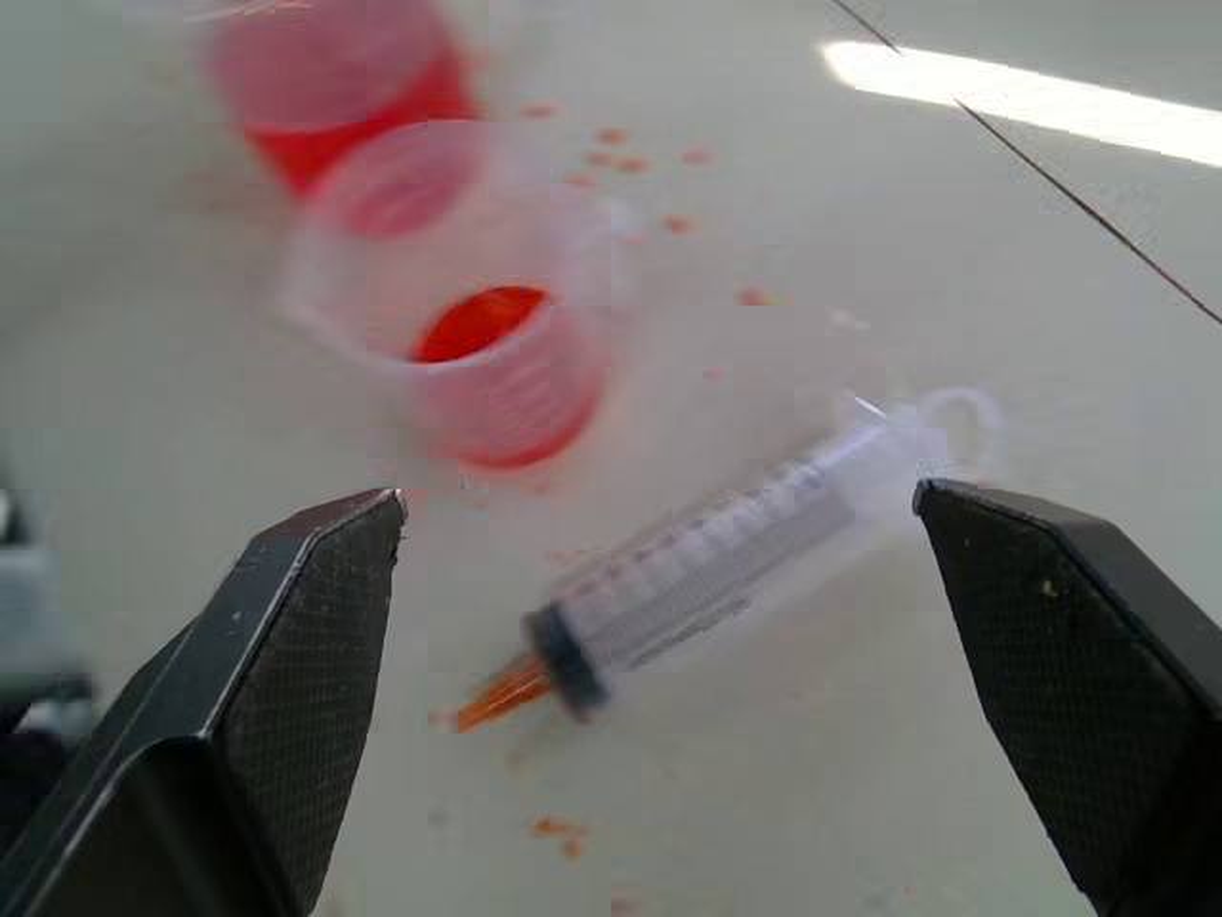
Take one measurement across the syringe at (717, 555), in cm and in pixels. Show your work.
Physical size ~ 3.8 cm
Edges: (690, 512), (756, 617)
Size in pixels = sqrt((756 - 690)**2 + (617 - 512)**2) = 124 px
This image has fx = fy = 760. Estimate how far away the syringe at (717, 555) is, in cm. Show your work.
Distance from the camera = focal length * physical size / size in pixels = 760 * 3.8 / 124 = 23.3 cm
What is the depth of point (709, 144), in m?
0.299
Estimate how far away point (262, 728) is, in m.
0.061
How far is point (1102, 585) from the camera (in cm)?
6.7
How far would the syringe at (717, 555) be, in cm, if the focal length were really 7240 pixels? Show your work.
Distance from the camera = focal length * physical size / size in pixels = 7240 * 3.8 / 124 = 221.9 cm
